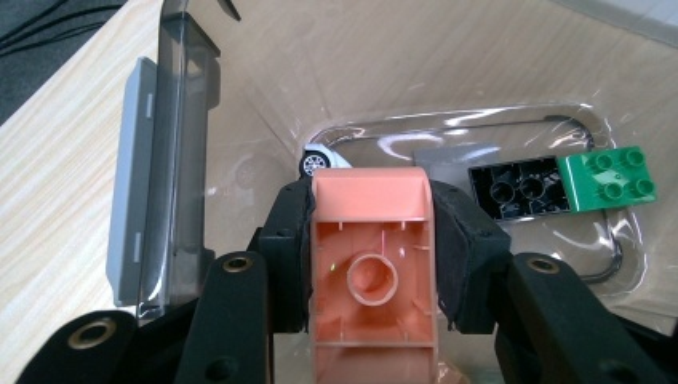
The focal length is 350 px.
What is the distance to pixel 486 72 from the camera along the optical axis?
0.24 meters

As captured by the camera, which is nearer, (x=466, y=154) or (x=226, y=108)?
(x=226, y=108)

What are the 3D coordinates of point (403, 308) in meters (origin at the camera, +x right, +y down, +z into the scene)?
(0.017, 0.030, 0.089)

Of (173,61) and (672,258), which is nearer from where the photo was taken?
(173,61)

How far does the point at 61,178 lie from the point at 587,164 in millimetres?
350

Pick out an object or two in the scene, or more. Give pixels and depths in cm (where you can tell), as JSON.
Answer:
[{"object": "green brick", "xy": [613, 175], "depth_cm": 18.8}, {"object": "bin", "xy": [171, 160], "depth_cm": 10.5}, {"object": "small white car", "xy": [320, 160]}, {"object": "black brick", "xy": [520, 188], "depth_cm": 18.9}]

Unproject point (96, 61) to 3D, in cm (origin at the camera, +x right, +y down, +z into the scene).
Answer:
(-19.6, -10.6, 27.9)

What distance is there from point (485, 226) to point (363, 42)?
21.4cm

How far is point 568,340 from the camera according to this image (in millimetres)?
49

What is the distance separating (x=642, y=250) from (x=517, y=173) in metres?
0.09

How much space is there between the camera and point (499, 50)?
0.24 m

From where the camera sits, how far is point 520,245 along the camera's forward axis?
0.675 feet

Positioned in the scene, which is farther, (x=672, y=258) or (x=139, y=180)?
(x=672, y=258)

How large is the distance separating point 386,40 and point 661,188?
0.20 m

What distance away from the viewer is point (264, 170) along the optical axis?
0.18 metres

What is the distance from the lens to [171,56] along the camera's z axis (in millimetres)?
115

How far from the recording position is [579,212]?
0.680 feet

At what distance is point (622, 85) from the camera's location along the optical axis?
0.736 ft
